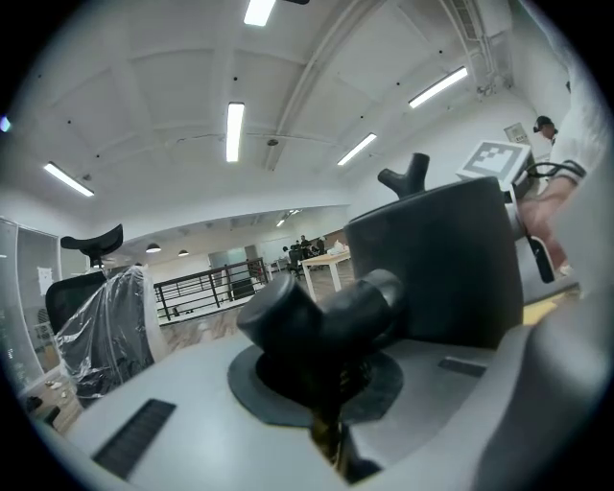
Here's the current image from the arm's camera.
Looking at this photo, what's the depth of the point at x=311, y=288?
~90.2 in
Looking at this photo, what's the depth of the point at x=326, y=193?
~183.0 in
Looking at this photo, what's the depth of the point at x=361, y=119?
~99.8 in
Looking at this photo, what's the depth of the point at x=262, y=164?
~141.3 in
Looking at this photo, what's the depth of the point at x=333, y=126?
~107.1 in
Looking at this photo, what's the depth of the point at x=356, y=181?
~184.7 in
